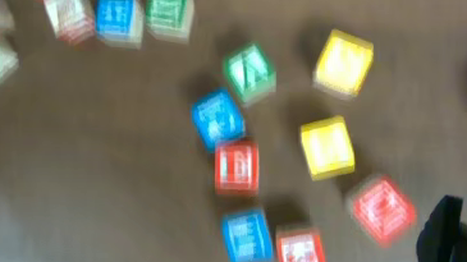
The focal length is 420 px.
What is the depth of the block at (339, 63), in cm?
28.0
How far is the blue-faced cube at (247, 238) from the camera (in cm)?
30.3
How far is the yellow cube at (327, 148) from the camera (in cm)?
28.6
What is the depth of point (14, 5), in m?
0.387
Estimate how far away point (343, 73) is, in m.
0.294
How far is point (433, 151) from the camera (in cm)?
30.2
